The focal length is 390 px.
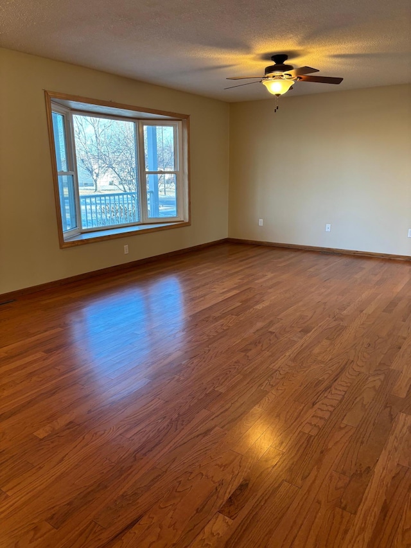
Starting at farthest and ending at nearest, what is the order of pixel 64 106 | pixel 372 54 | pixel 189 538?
1. pixel 64 106
2. pixel 372 54
3. pixel 189 538

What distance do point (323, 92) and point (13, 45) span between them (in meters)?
4.11

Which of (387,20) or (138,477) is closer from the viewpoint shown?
(138,477)

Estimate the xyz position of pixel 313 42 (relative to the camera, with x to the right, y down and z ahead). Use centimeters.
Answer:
(94, -203, 343)

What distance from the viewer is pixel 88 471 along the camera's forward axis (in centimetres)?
171

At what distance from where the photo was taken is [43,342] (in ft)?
9.89

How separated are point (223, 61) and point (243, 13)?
4.17 ft

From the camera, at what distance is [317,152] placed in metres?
6.00

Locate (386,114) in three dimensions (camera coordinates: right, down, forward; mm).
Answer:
(2494, -2198, 5371)

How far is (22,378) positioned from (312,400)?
5.88ft

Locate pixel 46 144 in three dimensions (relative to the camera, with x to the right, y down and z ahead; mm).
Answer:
(-1662, -1350, 4086)

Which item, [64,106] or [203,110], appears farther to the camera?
[203,110]

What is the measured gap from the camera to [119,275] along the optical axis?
4906mm

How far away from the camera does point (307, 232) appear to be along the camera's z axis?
20.8 ft

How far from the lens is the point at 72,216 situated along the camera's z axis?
16.3ft

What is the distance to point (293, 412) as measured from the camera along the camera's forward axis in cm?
212

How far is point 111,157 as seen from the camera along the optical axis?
18.0ft

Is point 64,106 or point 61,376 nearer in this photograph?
point 61,376

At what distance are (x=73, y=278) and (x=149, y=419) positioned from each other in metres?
2.91

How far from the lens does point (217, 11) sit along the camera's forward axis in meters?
2.74

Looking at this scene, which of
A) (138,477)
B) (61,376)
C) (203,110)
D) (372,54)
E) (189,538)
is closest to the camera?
(189,538)

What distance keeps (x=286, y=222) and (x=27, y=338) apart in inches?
182

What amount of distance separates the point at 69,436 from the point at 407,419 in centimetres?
174
